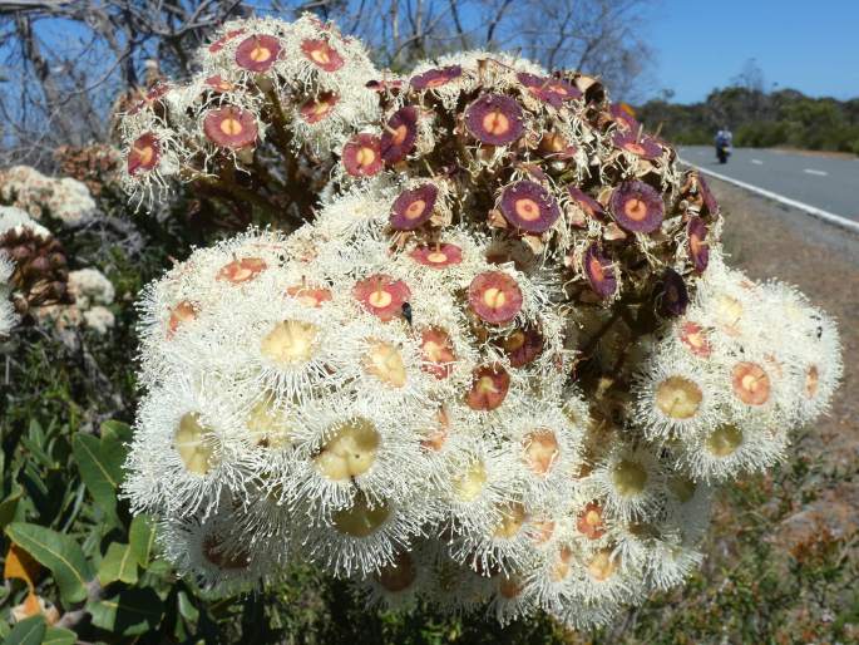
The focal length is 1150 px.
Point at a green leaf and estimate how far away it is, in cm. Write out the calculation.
Pixel: (55, 557)
Edges: (13, 522), (85, 586)
Apparent size = sqrt((85 - 13)**2 + (586 - 522)**2) = 96 px
Actual size ~ 3.9 cm
Distance = focal length * actual size / apparent size = 1150 * 3.9 / 96 = 46.7 cm
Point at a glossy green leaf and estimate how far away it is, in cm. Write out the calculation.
Pixel: (99, 469)
Edges: (88, 434), (114, 517)
Apparent size = sqrt((114 - 88)**2 + (517 - 434)**2) = 87 px
Actual size ~ 3.6 cm
Distance = focal length * actual size / apparent size = 1150 * 3.6 / 87 = 47.6 cm
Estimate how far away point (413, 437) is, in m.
0.359
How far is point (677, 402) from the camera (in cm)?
42.0
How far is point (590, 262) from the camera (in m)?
0.390
